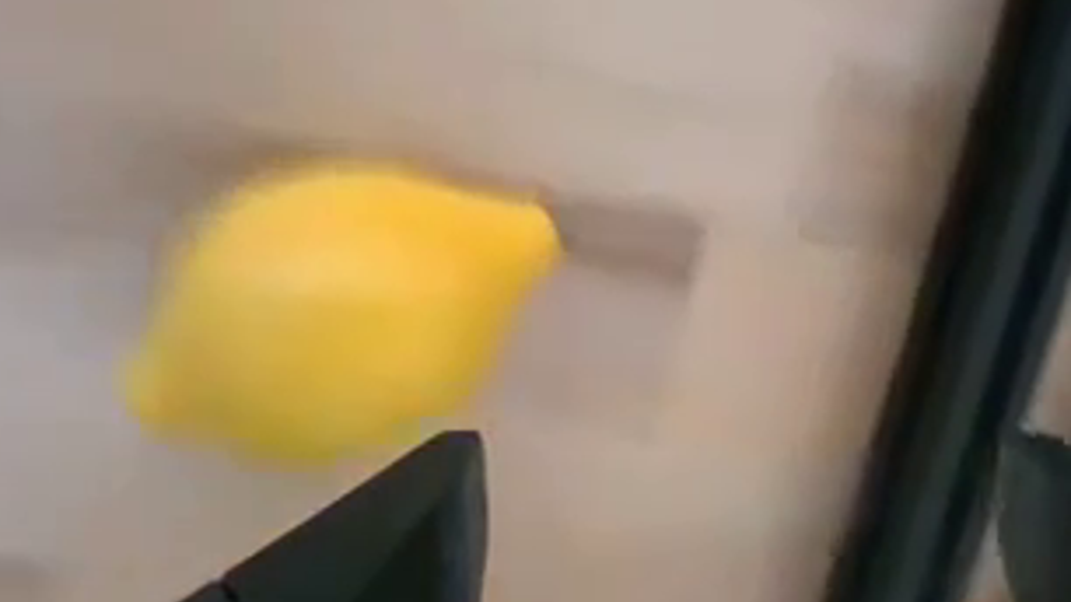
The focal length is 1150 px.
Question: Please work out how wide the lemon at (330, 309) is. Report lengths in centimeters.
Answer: 4.8 cm.

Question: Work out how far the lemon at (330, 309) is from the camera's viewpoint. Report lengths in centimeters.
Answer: 15.4 cm.

